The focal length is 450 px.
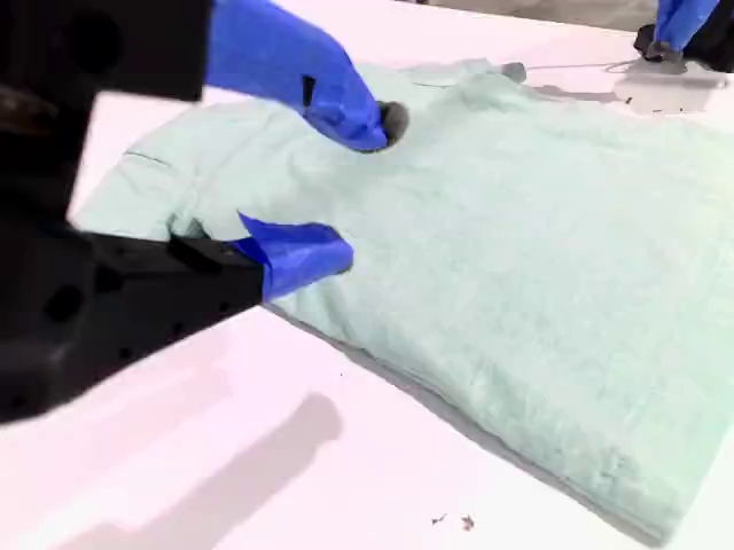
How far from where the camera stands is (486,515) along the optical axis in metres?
0.104

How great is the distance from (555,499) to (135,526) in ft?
0.325

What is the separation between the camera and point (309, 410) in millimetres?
123

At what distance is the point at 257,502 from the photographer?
0.108 m

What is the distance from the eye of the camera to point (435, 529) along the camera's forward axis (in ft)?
0.334

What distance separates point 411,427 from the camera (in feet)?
0.388

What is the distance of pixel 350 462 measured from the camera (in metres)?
0.113

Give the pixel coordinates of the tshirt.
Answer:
(516, 251)

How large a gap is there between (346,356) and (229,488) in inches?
1.84

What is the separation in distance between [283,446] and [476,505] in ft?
0.163

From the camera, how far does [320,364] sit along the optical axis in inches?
5.26

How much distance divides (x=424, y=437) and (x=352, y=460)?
0.063 feet

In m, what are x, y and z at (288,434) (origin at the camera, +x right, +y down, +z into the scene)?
(-0.022, 0.041, 0.119)

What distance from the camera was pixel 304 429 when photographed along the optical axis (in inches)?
4.72

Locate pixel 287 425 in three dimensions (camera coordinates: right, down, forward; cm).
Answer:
(-2.2, 3.9, 12.1)
